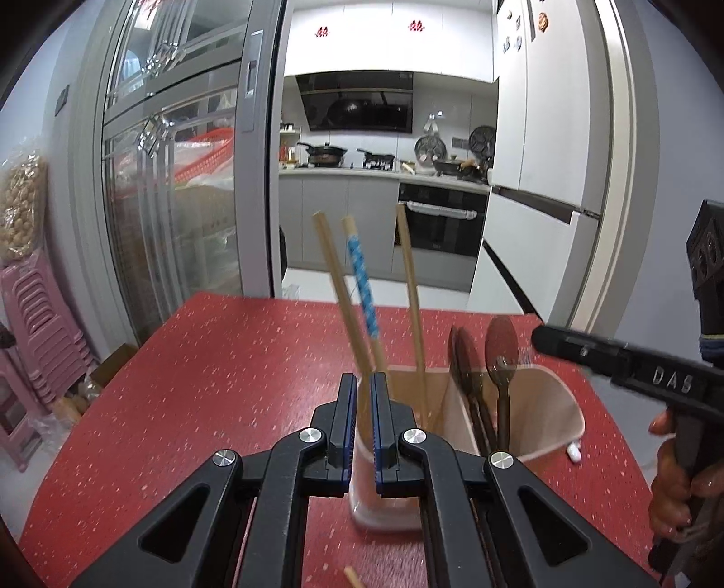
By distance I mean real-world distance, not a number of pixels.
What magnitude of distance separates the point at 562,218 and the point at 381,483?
67.7 cm

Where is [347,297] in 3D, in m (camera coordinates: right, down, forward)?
(-0.011, -0.007, 0.175)

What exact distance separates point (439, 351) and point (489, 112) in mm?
2296

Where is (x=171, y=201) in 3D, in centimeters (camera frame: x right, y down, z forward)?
(-49.0, -27.2, 54.3)

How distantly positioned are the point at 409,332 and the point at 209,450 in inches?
14.06

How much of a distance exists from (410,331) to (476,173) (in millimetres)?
1746

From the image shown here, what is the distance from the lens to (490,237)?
1.18 meters

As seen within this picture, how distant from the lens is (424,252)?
190.0 centimetres

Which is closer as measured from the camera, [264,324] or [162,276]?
[264,324]

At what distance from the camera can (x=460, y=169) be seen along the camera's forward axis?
64.77 inches

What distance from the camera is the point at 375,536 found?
18.1 centimetres

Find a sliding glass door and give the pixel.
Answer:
[181,204]

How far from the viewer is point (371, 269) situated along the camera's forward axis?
80.55 inches

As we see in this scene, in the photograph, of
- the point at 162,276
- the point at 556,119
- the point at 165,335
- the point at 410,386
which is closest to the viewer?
the point at 410,386

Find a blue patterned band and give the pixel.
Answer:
(362, 281)

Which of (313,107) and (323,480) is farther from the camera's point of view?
(313,107)

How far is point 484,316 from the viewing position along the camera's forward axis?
53.8cm

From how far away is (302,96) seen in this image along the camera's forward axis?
1796mm

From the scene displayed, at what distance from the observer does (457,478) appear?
6.2cm
